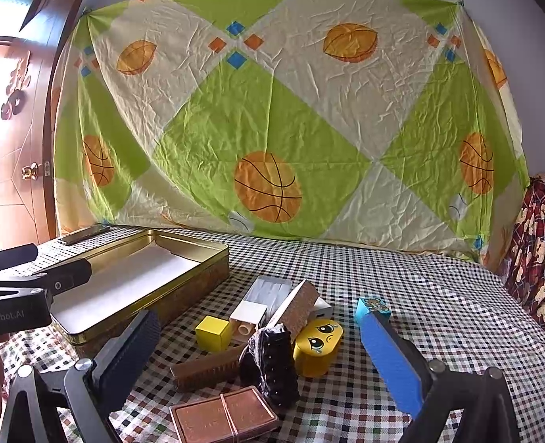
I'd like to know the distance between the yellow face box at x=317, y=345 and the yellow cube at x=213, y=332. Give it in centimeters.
Approximately 10.1 cm.
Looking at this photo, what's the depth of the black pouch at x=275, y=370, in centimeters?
16.5 cm.
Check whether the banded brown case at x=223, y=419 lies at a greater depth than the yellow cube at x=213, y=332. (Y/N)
N.
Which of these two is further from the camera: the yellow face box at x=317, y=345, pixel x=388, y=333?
The yellow face box at x=317, y=345 is further.
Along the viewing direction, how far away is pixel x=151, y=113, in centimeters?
Approximately 53.0 cm.
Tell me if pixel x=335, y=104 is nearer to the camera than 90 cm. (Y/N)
Y.
